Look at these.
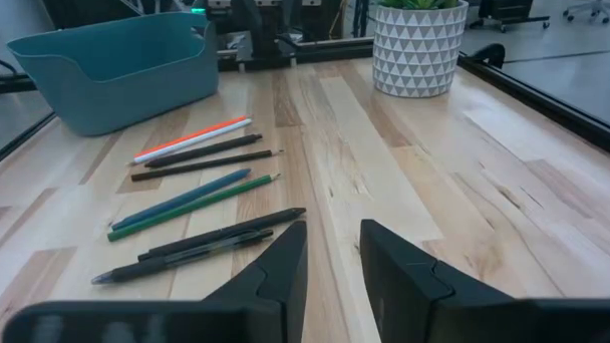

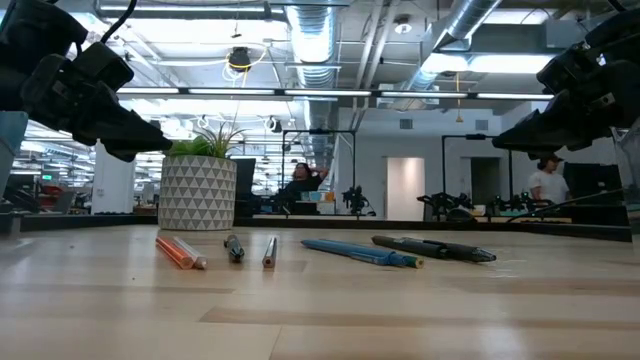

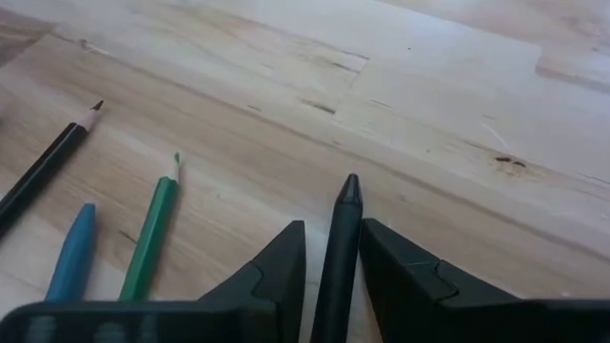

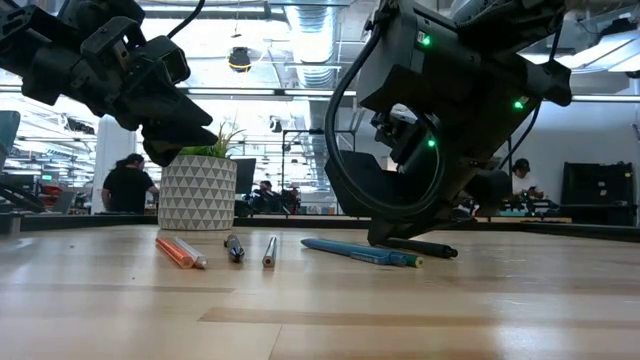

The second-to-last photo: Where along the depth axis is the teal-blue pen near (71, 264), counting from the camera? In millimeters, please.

100 millimetres.

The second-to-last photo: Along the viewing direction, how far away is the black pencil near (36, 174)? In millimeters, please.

Looks like 119 millimetres.

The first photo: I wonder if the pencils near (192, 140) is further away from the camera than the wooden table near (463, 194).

yep

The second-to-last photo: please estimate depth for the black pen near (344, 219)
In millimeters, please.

That's 108 millimetres.

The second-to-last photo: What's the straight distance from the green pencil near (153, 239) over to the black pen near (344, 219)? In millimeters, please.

Approximately 63 millimetres.

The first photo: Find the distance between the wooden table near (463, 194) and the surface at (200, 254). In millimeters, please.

Straight line: 250 millimetres.

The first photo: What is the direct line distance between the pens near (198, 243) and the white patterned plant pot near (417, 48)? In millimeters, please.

About 397 millimetres, straight-line.

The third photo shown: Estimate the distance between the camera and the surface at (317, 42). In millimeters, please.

Depth: 158 millimetres.

